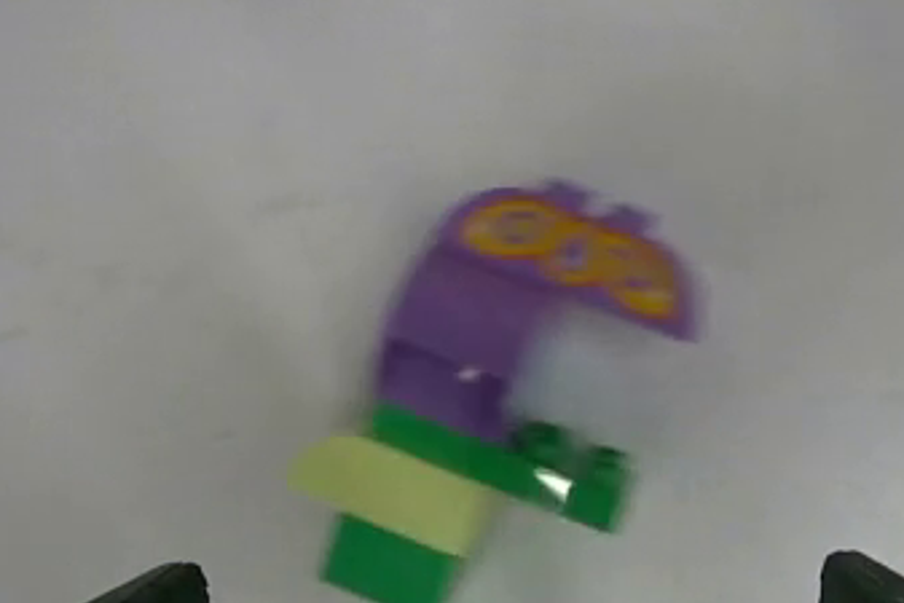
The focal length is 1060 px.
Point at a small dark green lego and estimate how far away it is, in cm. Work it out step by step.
Location: (374, 564)
Endpoints: (332, 546), (448, 594)
Size in the image = sqrt((448 - 332)**2 + (594 - 546)**2) = 126 px
Physical size ~ 3.1 cm
Depth = focal length * physical size / size in the image = 1060 * 3.1 / 126 = 26.1 cm
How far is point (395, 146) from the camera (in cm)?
29.3
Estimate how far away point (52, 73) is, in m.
0.299
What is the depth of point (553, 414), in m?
0.288
